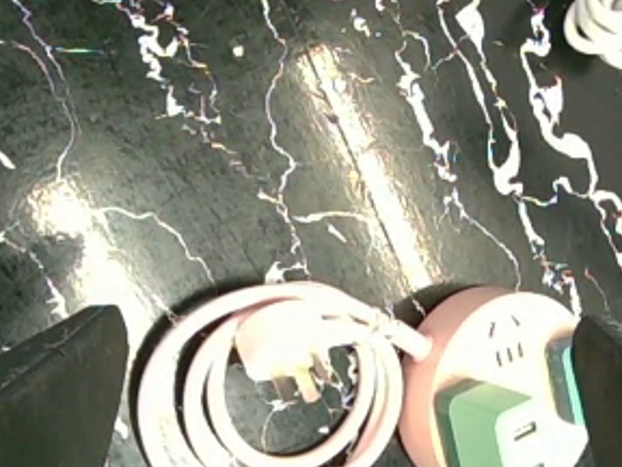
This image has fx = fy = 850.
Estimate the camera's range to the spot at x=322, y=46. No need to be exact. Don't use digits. thirty-seven centimetres
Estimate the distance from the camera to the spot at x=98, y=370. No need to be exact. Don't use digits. fourteen centimetres
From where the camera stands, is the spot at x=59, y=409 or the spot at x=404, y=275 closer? the spot at x=59, y=409
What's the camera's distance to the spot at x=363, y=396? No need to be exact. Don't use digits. thirty-seven centimetres
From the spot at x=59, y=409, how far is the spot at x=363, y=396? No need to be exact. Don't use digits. twenty-seven centimetres
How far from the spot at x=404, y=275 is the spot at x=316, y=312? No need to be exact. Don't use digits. six centimetres
